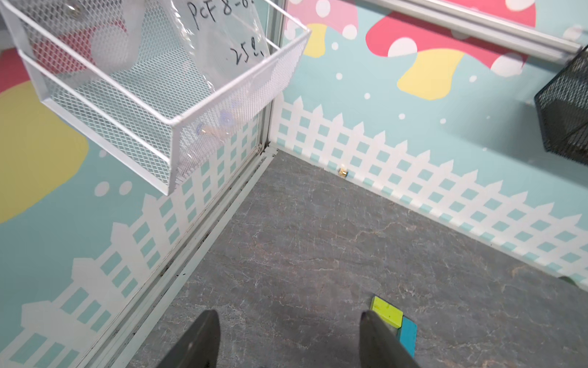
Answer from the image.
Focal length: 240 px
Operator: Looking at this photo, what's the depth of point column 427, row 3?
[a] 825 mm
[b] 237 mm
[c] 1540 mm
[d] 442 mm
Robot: d
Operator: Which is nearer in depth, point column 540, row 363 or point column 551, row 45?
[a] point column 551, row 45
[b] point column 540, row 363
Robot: a
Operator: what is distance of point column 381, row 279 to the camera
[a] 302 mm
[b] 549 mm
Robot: b
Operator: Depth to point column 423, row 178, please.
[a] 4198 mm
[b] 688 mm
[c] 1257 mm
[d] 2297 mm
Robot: b
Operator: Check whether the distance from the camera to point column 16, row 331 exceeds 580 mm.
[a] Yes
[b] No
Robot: b
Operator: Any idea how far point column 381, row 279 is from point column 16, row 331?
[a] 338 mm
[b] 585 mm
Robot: b
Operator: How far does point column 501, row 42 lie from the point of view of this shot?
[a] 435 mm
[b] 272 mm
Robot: a
